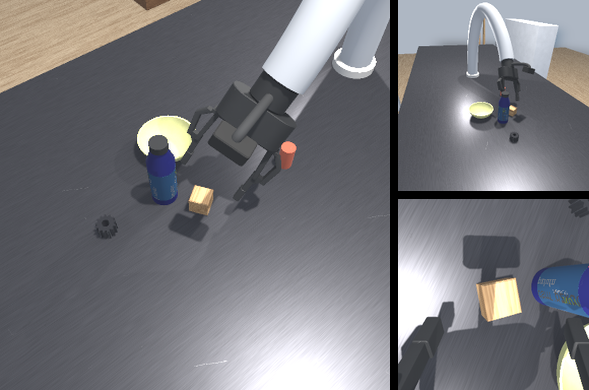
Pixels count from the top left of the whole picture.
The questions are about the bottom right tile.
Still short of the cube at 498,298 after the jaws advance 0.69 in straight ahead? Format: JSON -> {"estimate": true}
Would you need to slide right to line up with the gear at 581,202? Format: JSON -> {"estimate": true}
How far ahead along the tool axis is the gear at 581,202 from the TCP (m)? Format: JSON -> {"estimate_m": 0.131}
